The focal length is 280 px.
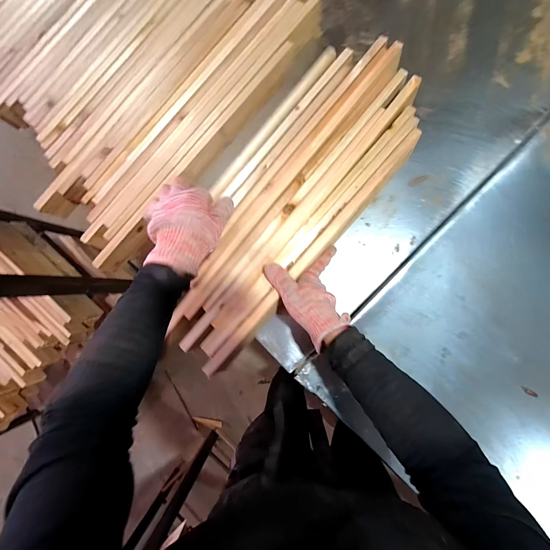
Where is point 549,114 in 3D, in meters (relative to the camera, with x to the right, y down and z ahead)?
(0.468, -0.275, 0.473)

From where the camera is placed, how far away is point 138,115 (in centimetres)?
48.0

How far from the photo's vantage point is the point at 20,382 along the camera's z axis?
71.3 cm

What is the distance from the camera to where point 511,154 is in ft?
1.566

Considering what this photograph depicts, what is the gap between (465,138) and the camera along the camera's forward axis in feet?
1.606

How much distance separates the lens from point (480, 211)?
1.543 ft

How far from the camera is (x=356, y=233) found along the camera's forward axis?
489 millimetres

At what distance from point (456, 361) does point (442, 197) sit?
0.281m

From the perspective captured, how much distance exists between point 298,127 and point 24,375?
2.883 ft

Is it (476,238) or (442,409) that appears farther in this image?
(476,238)

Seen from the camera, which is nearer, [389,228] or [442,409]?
[442,409]

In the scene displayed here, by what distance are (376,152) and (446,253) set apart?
0.208 m

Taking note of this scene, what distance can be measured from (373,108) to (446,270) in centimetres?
29.1

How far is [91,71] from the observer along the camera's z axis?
48.9 centimetres

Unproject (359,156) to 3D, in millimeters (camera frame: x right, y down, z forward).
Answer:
(132, -186, 435)

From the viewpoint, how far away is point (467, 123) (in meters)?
0.494

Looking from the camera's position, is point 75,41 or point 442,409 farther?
point 75,41

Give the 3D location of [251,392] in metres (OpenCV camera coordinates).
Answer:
(-0.106, 0.521, 1.224)

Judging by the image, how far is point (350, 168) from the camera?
0.434 m

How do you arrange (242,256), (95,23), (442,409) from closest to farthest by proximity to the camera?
(442,409) → (242,256) → (95,23)

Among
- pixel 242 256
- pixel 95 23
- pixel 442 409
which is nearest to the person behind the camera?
pixel 442 409

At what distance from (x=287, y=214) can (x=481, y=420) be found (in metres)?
0.465

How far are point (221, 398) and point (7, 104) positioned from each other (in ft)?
3.823
